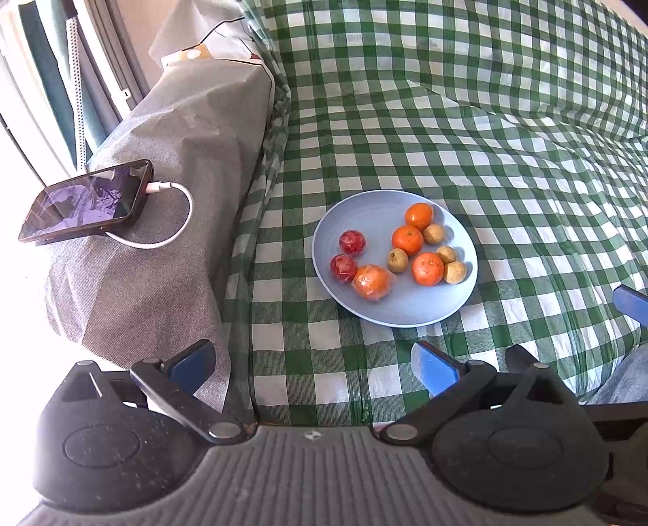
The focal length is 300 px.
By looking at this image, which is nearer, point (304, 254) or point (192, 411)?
point (192, 411)

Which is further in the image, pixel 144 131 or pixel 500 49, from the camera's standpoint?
pixel 500 49

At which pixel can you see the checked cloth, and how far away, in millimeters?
(487, 141), 481 millimeters

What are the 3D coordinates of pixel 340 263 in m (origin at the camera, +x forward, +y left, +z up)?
(0.322, -0.026, 0.007)

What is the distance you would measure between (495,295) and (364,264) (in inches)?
6.59

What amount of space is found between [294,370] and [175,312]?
129 millimetres

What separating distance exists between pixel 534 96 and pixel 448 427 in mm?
810

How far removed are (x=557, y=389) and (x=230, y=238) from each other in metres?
0.342

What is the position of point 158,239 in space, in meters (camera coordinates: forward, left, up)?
(0.219, 0.127, 0.025)

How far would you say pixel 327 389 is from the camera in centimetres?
27.8

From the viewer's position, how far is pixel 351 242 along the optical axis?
0.339 meters

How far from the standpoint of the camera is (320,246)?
34.5cm

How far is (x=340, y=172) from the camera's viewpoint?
1.467 ft

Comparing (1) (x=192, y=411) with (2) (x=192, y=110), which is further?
(2) (x=192, y=110)

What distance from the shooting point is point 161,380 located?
7.9 centimetres

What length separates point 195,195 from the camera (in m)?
0.270

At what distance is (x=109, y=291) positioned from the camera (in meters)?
0.187

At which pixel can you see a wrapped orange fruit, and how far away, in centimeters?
(372, 281), 30.1 centimeters

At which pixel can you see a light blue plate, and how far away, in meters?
(372,210), 0.384 meters

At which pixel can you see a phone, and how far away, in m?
(87,201), 0.206 m

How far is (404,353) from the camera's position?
0.945 ft
